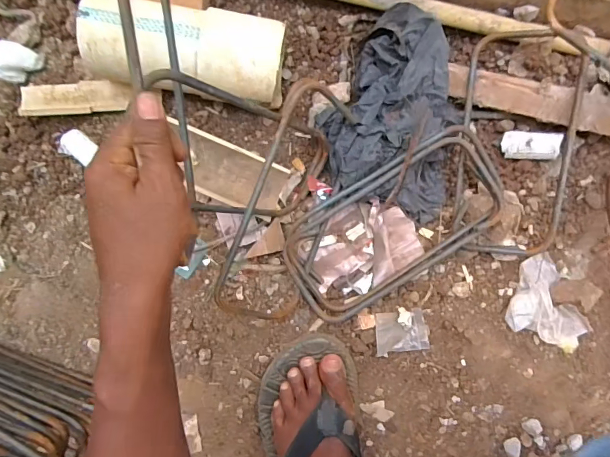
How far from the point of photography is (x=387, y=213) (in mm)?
476

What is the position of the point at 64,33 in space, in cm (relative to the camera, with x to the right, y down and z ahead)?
(-30.1, -24.4, 50.7)

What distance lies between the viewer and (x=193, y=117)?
1.651ft

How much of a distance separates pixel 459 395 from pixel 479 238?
19.0 cm

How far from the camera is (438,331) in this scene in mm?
487

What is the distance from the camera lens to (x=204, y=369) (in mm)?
500

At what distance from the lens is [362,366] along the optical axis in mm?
490

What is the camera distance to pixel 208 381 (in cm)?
50.0

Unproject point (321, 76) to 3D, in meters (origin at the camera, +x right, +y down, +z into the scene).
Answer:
(0.021, -0.193, 0.517)

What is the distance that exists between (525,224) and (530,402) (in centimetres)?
20.6

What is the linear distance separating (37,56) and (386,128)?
42.9 cm

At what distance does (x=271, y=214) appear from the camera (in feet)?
1.557

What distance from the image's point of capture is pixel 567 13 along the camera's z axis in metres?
0.453

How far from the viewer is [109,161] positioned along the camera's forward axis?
0.819 ft

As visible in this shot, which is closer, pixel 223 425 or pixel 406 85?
pixel 406 85

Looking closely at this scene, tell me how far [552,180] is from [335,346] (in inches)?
12.78

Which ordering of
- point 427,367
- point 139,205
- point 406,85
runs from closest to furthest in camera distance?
point 139,205, point 406,85, point 427,367

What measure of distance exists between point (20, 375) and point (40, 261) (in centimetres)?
13.6

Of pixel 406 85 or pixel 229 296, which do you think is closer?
pixel 406 85

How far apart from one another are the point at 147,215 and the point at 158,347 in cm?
8.3

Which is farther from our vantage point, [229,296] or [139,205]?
[229,296]

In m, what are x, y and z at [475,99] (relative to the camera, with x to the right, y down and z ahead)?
(0.199, -0.151, 0.474)

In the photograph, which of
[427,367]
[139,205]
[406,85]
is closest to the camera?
[139,205]
